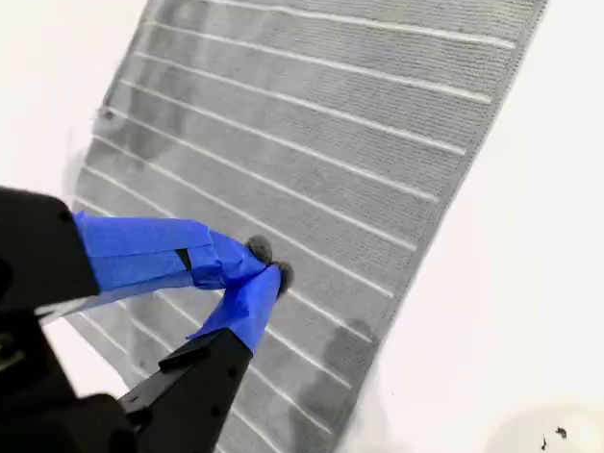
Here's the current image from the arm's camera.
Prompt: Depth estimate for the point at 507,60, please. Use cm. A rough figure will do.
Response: roughly 18 centimeters

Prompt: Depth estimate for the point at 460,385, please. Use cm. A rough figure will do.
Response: roughly 18 centimeters

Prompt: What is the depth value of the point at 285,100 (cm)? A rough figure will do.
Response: roughly 23 centimeters

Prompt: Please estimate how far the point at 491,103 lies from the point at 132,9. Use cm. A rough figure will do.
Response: roughly 25 centimeters

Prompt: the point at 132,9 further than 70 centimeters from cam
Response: nope

